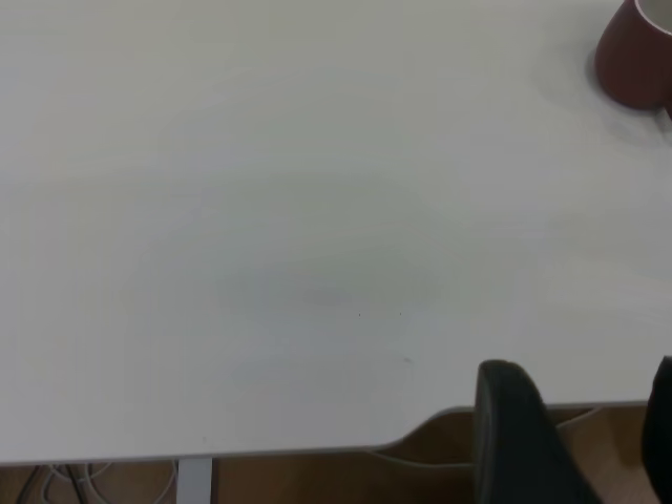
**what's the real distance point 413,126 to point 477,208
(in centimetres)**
10 centimetres

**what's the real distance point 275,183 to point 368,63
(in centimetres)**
15 centimetres

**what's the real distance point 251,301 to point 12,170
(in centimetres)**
23 centimetres

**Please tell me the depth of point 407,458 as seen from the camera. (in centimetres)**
125 centimetres

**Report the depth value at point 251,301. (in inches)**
20 inches

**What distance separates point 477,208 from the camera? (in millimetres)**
540 millimetres

